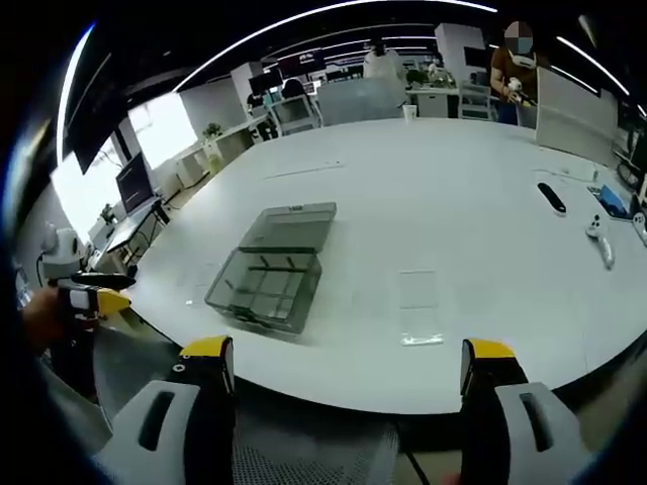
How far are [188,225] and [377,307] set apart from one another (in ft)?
2.21

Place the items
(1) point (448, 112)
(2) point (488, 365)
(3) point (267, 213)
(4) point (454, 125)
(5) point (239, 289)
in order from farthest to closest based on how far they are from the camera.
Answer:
(1) point (448, 112)
(4) point (454, 125)
(3) point (267, 213)
(5) point (239, 289)
(2) point (488, 365)

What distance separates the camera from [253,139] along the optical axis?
153.28 inches

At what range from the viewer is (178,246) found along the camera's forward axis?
516mm

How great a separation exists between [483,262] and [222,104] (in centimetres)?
629.2

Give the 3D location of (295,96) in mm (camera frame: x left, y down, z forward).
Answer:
(472, -1571, 1799)

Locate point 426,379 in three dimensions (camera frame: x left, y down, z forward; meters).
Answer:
(-0.092, 0.144, 0.184)

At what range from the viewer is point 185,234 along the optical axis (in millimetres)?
553

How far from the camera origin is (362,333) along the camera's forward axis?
0.796ft

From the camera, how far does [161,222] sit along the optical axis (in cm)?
82.8

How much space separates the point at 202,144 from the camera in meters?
3.29

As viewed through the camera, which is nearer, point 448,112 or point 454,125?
point 454,125

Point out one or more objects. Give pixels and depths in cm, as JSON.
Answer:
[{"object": "white bench", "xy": [434, 182], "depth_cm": 44.1}]

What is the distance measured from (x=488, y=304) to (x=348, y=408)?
0.21 meters

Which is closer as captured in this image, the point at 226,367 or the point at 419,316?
the point at 226,367

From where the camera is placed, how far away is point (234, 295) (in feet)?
1.07

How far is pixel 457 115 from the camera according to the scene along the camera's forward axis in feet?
6.99

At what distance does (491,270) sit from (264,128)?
4296 mm
